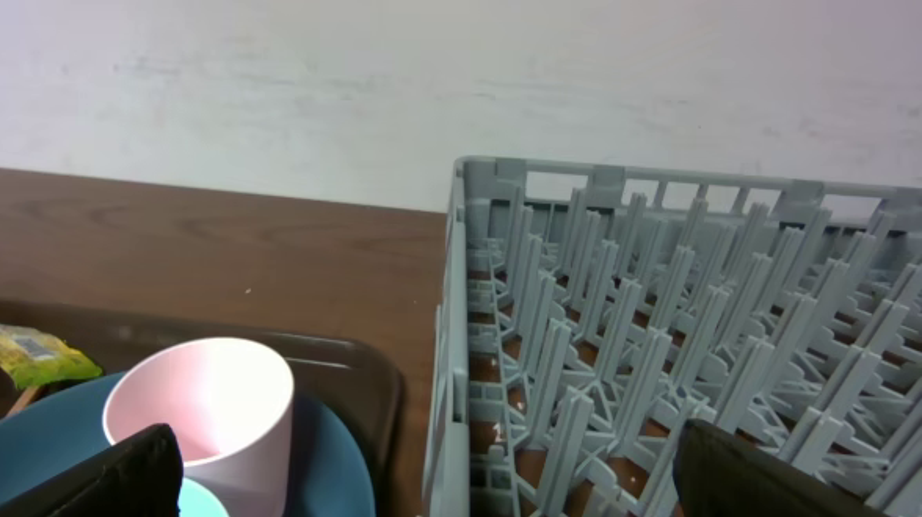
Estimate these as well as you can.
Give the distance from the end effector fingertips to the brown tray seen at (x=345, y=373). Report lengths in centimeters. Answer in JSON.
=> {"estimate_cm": 27.0}
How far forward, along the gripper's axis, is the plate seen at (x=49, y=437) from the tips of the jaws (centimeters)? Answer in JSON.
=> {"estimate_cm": 12.2}
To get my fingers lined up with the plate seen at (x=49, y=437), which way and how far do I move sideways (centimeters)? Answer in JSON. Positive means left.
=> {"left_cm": 18.3}
